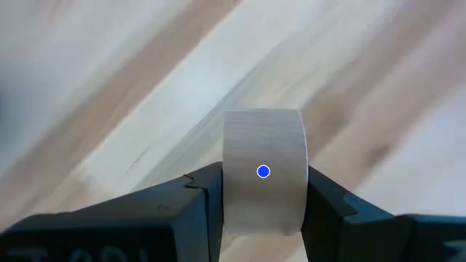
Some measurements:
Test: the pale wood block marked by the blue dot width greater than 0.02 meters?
Yep.
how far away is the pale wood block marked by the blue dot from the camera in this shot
About 0.085 meters.
